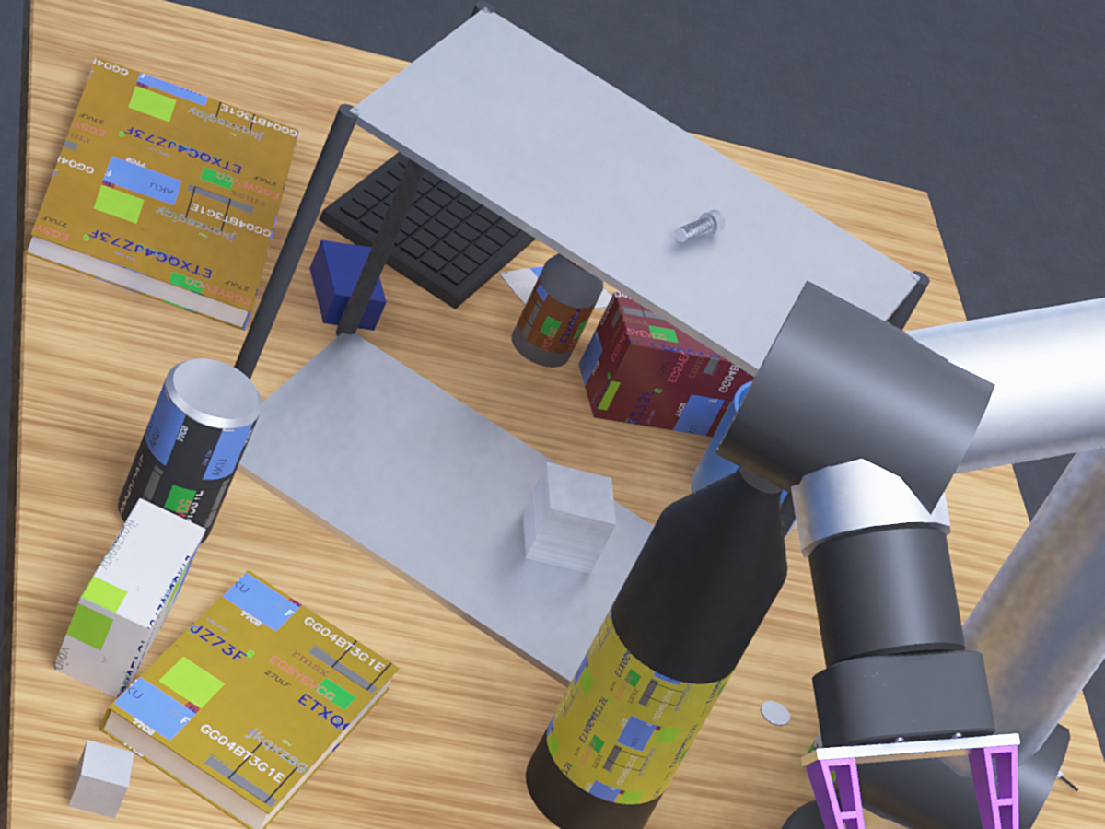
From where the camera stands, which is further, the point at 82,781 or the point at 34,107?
the point at 34,107

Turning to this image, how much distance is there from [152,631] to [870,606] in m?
0.556

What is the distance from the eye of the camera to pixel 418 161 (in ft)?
6.814

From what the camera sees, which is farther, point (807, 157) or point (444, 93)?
point (807, 157)

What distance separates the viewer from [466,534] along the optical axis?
7.512 ft

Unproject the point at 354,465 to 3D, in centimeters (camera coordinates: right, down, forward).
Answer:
(-14.1, 3.6, 230.1)

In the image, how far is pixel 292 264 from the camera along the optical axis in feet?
7.063

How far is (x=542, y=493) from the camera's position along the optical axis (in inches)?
90.29

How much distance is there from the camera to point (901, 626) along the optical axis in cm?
167.9

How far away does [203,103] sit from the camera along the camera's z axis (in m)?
2.544

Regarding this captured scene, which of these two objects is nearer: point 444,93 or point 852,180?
point 444,93

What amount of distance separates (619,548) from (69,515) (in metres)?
0.412

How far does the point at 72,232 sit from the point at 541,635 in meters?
0.463

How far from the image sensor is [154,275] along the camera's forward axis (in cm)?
235.9

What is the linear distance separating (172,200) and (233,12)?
1.616m

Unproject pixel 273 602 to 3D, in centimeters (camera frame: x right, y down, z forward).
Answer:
(-18.4, 12.5, 214.2)

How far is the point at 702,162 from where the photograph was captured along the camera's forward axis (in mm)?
2192
